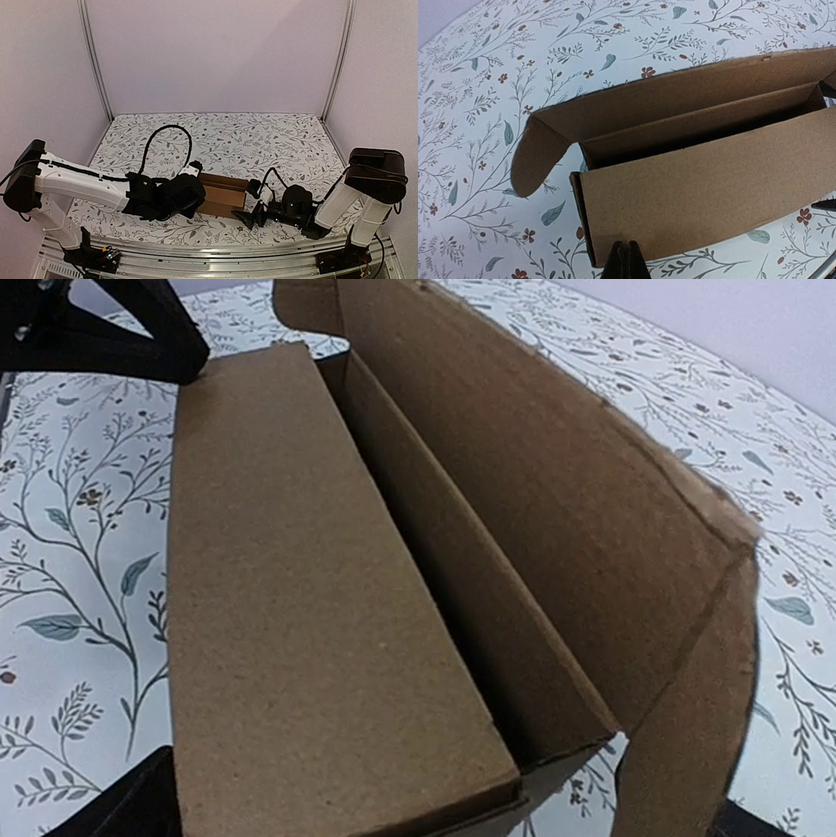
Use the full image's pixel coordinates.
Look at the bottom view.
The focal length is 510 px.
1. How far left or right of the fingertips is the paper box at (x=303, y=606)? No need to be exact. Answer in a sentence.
For the fingers to line up with the paper box at (x=303, y=606), the hand should shift 0.02 meters to the left.
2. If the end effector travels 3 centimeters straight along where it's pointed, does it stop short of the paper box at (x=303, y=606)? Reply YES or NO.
NO
